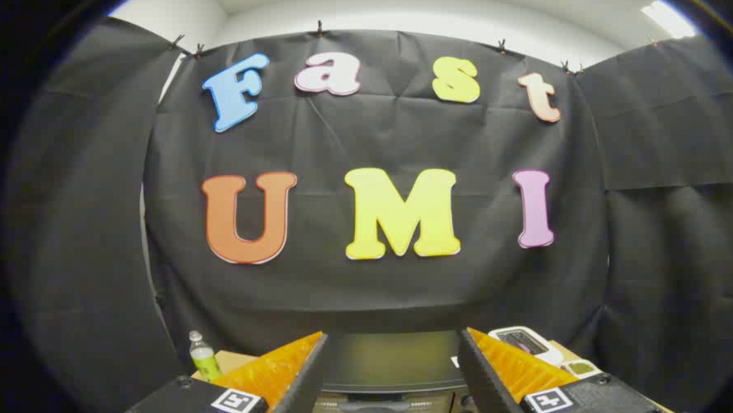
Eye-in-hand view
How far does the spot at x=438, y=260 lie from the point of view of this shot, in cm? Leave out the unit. 74.0
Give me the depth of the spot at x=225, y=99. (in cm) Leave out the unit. 79.1
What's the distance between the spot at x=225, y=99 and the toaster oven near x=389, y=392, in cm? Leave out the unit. 104.2
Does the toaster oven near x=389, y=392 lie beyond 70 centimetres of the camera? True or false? False.
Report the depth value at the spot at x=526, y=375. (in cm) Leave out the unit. 7.3
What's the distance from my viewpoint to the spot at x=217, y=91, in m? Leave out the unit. 0.791
